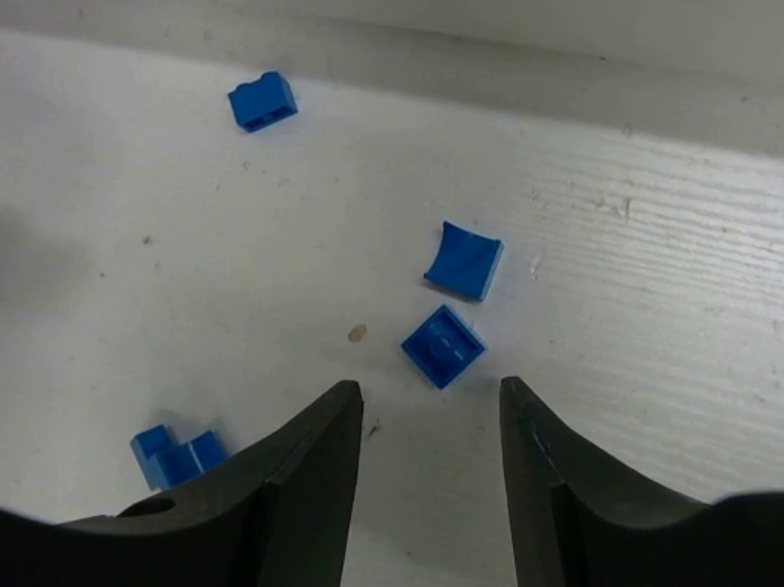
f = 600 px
Quick check: width of the small blue brick at column 264, row 102 in meters? Answer in a sentence.
Answer:
In reality, the small blue brick at column 264, row 102 is 0.011 m wide.
Quick one: depth of the blue tile at column 463, row 268 in meters? Answer in a sentence.
Answer:
From the look of it, the blue tile at column 463, row 268 is 0.153 m from the camera.
Along its longest axis, how long is the small blue brick at column 264, row 102 in meters? Answer in a sentence.
Answer:
The longest visible dimension of the small blue brick at column 264, row 102 is 0.018 m.
